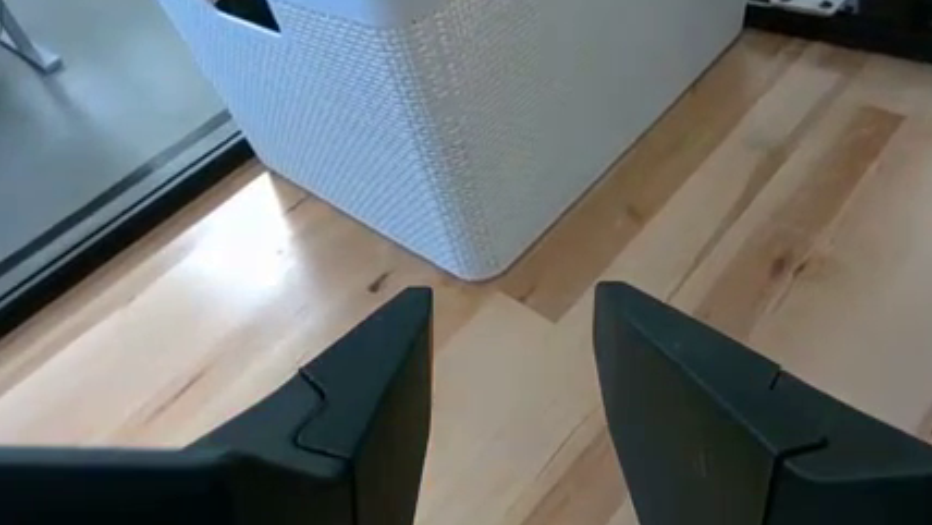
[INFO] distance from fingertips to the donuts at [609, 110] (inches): Not in the image.
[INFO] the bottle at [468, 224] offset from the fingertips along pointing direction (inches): Not found.
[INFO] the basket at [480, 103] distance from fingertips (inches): 10.5
